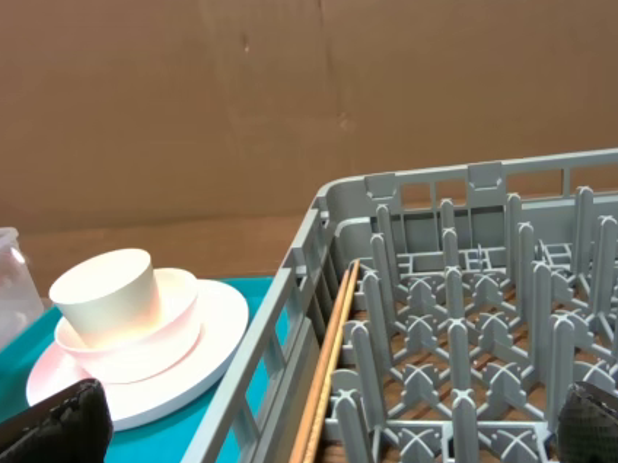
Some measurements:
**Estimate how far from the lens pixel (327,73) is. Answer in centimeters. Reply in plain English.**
The camera is 58.0 centimetres from pixel (327,73).

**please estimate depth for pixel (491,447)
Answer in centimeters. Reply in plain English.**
The camera is 26.1 centimetres from pixel (491,447).

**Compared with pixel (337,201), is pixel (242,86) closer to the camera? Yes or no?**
no

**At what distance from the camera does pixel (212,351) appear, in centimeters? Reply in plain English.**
Pixel (212,351) sits about 39.6 centimetres away.

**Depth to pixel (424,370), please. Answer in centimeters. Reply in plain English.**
Maybe 31.0 centimetres.

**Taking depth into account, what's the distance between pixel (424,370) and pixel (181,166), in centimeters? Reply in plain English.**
They're about 51.0 centimetres apart.

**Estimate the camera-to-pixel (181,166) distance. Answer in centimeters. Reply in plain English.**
70.4 centimetres from the camera.

